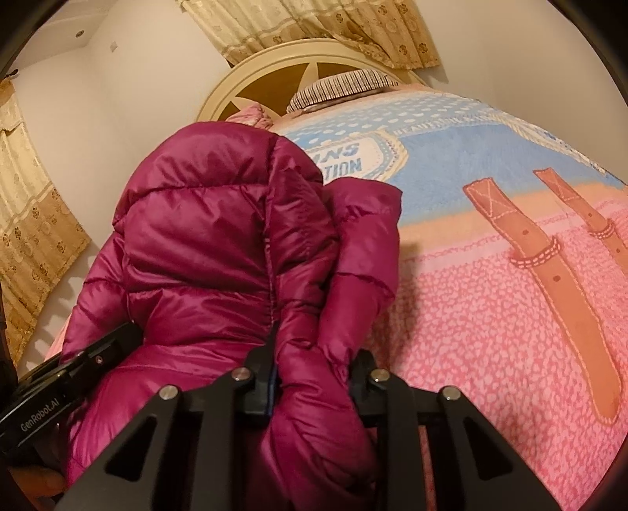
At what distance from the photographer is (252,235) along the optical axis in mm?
111

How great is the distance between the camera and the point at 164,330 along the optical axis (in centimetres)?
11.0

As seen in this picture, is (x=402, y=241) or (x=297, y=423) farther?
(x=402, y=241)

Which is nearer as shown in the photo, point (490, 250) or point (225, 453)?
point (225, 453)

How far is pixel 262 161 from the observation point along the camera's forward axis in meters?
0.11

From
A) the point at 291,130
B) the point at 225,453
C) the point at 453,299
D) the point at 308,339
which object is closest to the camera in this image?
the point at 225,453

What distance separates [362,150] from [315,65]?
1.29m

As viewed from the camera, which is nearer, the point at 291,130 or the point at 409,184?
the point at 409,184

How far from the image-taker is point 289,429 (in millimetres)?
65

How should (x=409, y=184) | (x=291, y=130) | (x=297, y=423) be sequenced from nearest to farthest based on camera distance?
(x=297, y=423) → (x=409, y=184) → (x=291, y=130)

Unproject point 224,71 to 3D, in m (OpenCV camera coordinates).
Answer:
(-0.578, -1.369, 1.196)

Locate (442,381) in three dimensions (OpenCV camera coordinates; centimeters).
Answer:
(7.3, 6.1, 10.6)

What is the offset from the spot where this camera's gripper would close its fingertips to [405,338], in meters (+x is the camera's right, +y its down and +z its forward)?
(0.060, 0.007, 0.008)

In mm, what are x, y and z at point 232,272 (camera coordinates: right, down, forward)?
(-35, 2, 111)

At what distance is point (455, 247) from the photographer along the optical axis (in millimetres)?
172

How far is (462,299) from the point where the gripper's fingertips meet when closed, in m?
0.10

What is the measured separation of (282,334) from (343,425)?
0.05 meters

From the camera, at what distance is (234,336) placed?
0.11 meters

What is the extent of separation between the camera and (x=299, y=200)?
11.3 centimetres

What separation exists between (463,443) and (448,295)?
0.392ft

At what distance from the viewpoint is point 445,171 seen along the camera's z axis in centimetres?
25.1

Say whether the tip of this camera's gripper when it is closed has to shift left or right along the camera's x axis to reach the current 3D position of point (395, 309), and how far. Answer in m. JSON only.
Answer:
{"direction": "right", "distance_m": 0.060}

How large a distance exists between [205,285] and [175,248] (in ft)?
0.08

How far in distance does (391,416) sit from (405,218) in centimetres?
20.3

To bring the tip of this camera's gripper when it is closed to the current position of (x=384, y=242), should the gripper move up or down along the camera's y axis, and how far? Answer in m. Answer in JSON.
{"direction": "up", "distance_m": 0.050}

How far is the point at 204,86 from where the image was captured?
4.169 feet

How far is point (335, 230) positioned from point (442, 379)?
101 millimetres
